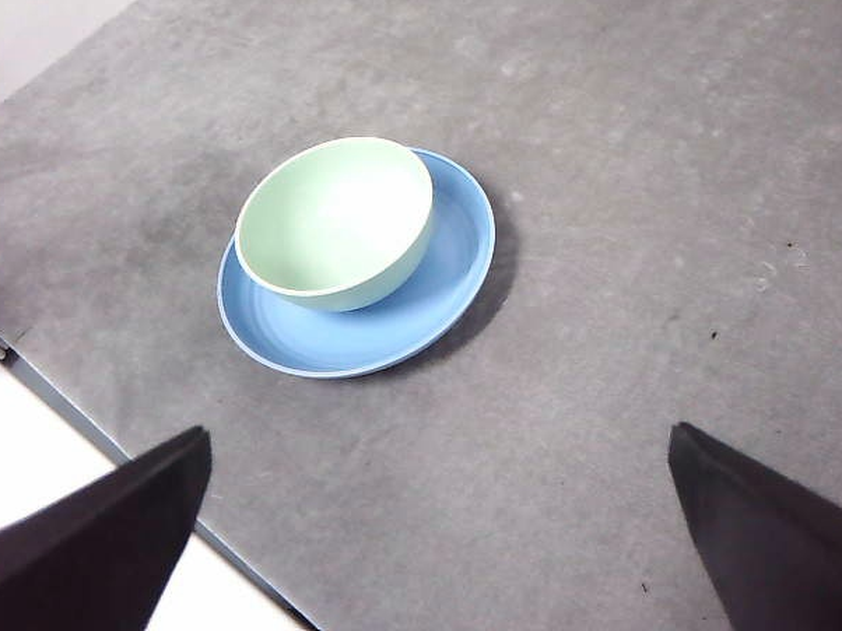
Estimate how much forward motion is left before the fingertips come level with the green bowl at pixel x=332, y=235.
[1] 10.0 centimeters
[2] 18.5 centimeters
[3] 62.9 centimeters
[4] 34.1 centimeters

[4] 34.1 centimeters

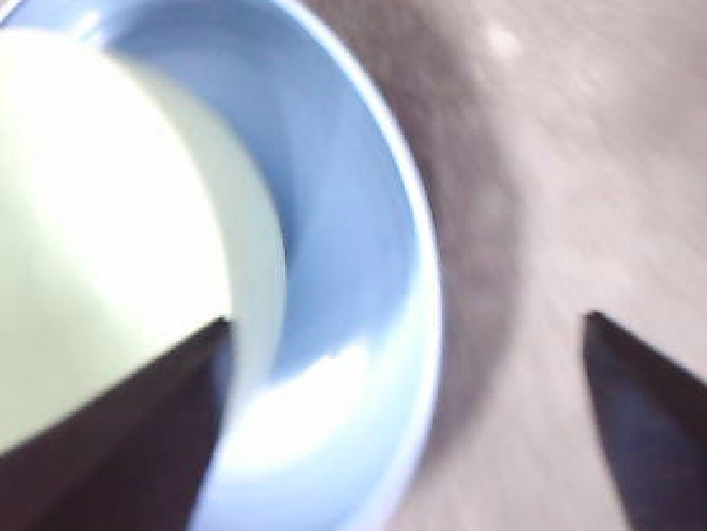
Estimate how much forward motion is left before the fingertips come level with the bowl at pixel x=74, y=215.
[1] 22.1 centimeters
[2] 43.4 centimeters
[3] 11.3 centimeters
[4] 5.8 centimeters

[3] 11.3 centimeters

